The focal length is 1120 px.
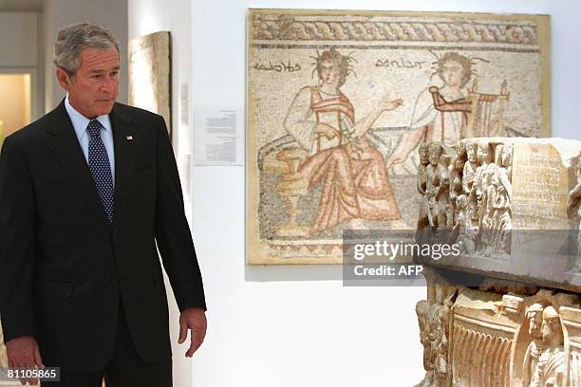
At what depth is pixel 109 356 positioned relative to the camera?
12.9ft

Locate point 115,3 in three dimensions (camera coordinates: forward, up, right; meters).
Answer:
(12.51, 2.13, -1.96)

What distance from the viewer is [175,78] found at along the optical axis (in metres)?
7.64

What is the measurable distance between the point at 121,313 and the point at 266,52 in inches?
141

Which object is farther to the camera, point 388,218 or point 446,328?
point 388,218

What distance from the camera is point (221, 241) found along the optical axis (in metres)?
7.25

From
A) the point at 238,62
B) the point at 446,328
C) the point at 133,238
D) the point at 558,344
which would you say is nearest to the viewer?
the point at 133,238

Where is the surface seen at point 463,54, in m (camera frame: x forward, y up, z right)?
(7.52, 0.94, 1.17)

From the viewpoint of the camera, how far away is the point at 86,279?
3.95m

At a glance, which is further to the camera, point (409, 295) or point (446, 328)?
point (409, 295)

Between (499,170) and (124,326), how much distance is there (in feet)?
6.98

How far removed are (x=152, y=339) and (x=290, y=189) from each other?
3444 mm

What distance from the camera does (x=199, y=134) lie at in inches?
281

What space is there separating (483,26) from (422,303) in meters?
2.26

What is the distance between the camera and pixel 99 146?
407cm

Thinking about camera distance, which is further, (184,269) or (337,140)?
(337,140)

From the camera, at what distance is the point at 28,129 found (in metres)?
4.07

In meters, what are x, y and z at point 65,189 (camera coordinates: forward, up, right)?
(3.98, 0.02, -0.80)

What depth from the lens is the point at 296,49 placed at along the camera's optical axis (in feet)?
24.0

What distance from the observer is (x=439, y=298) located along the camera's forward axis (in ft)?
19.8

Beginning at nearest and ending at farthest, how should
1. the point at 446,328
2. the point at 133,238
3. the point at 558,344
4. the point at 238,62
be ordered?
1. the point at 133,238
2. the point at 558,344
3. the point at 446,328
4. the point at 238,62

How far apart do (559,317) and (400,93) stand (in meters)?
3.00

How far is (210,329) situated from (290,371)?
0.61 m
